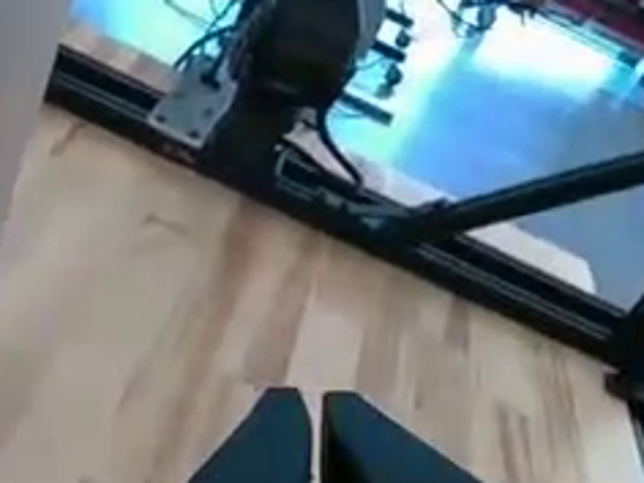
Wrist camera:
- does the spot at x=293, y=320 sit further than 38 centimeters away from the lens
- Yes.
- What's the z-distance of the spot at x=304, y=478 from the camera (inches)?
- Around 3.1 inches.
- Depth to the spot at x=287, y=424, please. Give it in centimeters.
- Around 9.3 centimeters.
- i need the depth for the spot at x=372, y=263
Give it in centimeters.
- Around 72.7 centimeters.
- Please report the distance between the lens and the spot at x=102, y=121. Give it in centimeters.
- Around 72.4 centimeters.
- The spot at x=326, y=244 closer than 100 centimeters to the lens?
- Yes.
